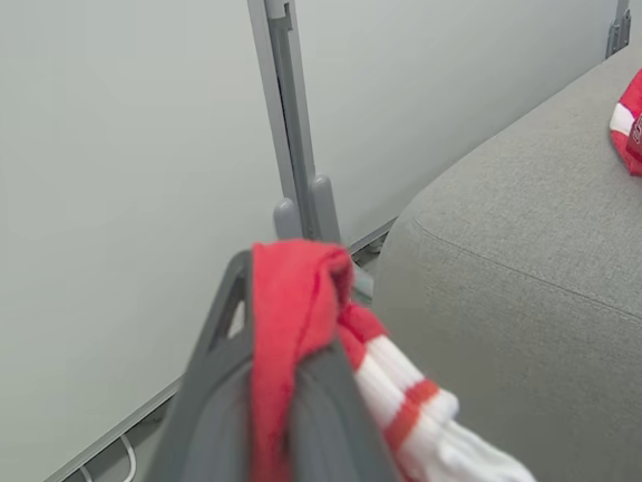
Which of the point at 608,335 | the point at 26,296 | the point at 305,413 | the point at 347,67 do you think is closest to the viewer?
the point at 305,413

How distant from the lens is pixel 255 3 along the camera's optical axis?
0.653 metres

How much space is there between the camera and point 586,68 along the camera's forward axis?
139.8 centimetres

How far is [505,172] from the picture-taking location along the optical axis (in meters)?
0.562

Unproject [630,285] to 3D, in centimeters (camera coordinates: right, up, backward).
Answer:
(22.8, -3.2, -41.8)

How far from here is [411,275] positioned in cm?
54.5

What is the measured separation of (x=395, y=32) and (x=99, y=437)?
0.718m

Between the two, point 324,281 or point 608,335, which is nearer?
point 324,281

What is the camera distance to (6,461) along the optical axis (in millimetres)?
598

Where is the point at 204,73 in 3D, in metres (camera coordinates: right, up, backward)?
(-0.136, 0.197, -0.629)

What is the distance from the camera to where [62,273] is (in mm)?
579

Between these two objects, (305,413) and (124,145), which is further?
(124,145)

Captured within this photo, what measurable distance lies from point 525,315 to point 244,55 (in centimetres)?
43.9

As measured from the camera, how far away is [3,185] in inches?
19.86

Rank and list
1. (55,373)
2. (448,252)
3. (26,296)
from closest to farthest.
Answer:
1. (448,252)
2. (26,296)
3. (55,373)

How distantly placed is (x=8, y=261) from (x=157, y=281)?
0.611 feet

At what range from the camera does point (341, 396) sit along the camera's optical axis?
0.072 metres

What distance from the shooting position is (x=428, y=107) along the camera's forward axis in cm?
97.9

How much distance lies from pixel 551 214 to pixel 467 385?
0.572ft

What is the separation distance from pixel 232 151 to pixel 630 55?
57.7 cm

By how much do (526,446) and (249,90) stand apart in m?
0.498

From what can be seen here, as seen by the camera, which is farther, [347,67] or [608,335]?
[347,67]

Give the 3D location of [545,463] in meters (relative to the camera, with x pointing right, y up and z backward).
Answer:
(0.197, -0.195, -0.496)
